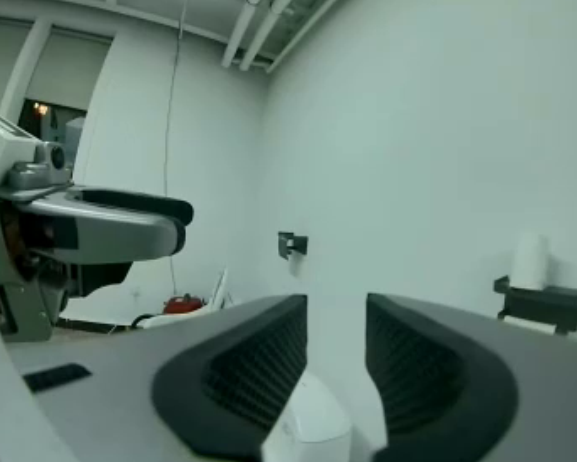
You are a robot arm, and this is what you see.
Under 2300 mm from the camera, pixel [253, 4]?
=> Yes.
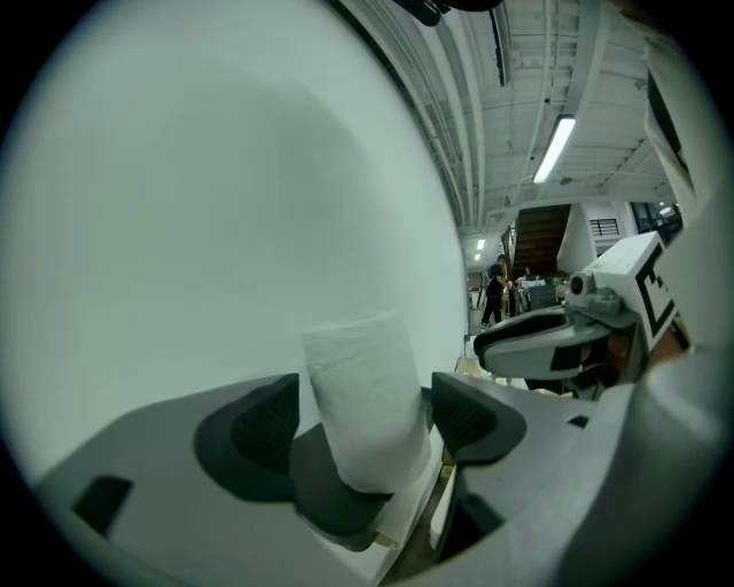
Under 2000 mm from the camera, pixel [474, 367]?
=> Yes.
